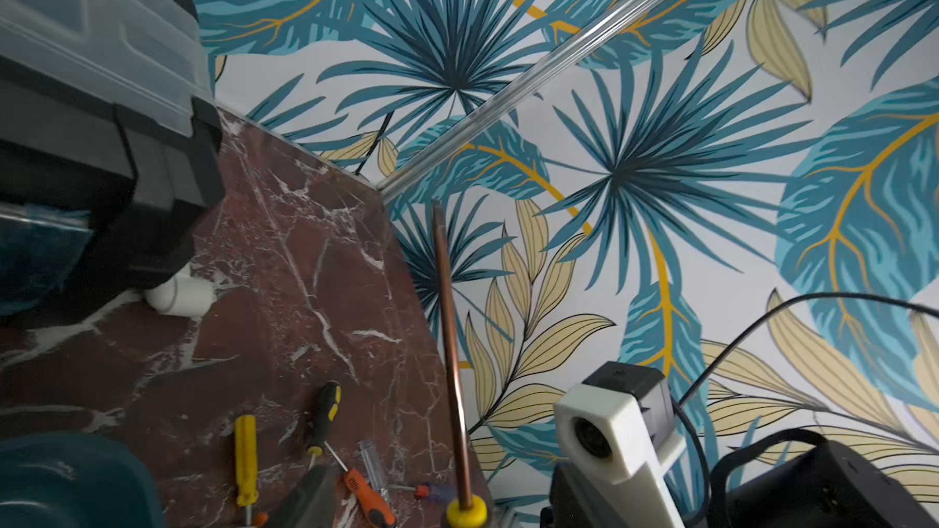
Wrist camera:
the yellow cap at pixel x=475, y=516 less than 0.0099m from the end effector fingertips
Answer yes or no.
no
